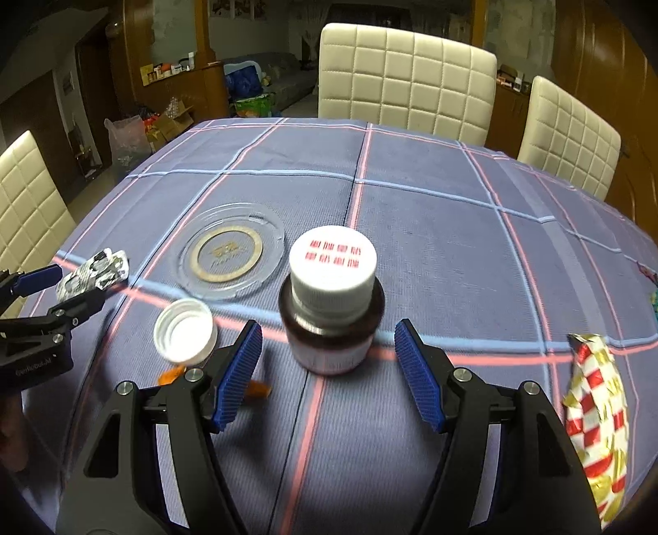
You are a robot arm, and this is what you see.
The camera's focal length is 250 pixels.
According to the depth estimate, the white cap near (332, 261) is 82 mm from the camera.
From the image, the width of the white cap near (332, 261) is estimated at 26 mm.
